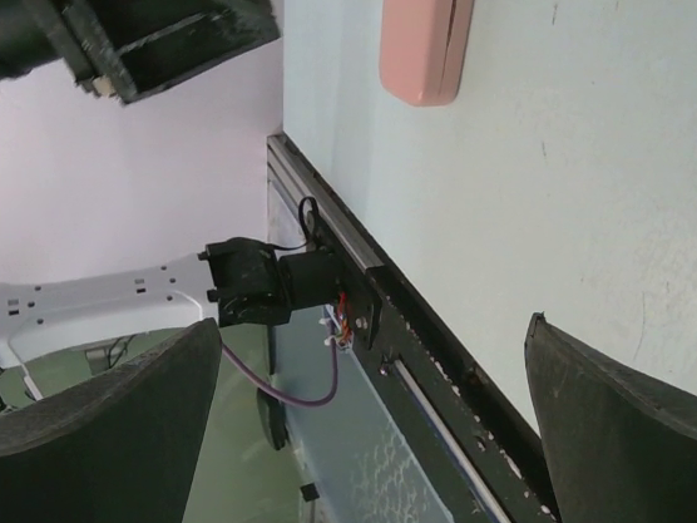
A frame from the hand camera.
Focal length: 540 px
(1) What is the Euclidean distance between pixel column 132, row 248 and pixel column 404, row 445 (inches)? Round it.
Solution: 21 inches
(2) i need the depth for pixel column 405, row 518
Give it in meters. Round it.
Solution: 0.57 meters
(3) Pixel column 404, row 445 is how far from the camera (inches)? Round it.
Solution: 21 inches
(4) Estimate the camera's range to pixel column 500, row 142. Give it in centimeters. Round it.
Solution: 33 centimeters
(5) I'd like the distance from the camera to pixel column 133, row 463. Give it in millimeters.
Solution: 97 millimeters
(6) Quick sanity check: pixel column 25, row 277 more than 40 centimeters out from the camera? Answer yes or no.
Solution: Yes
